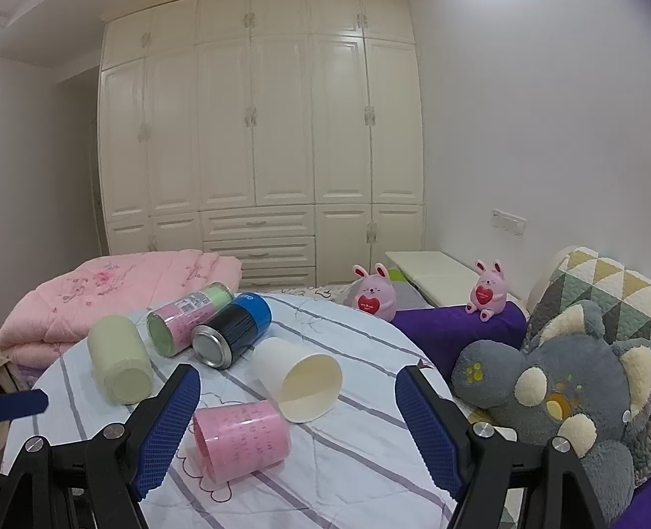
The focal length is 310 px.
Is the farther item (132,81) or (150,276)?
(132,81)

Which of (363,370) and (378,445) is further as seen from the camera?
(363,370)

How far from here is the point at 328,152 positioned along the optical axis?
6.484 feet

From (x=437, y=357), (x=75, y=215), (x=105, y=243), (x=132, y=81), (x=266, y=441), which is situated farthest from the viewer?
(x=105, y=243)

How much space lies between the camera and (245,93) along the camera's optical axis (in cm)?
178.4

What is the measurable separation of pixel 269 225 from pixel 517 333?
5.526ft

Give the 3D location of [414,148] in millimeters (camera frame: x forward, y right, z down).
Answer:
(2035, 651, -837)

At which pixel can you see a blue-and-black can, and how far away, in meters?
[232,330], 0.354 meters

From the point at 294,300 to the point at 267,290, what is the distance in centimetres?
158.8

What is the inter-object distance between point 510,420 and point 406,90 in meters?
2.104

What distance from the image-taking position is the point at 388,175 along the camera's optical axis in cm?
207.0

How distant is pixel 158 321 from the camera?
35.6cm

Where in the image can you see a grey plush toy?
(549, 392)

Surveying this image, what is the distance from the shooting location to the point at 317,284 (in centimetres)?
222.4

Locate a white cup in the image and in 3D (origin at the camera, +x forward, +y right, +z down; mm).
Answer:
(302, 379), at (268, -20, 106)

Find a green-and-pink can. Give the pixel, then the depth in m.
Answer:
(185, 322), 0.373 m

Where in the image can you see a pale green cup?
[119, 367]

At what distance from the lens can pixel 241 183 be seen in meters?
1.962

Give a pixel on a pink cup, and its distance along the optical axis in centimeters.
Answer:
(242, 434), 19.6 centimeters

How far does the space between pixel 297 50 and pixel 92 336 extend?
2138mm

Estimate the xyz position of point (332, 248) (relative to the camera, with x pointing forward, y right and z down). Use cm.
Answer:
(216.5, 5.3, -11.4)

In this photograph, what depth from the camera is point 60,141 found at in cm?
205.9

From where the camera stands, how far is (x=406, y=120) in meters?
1.968
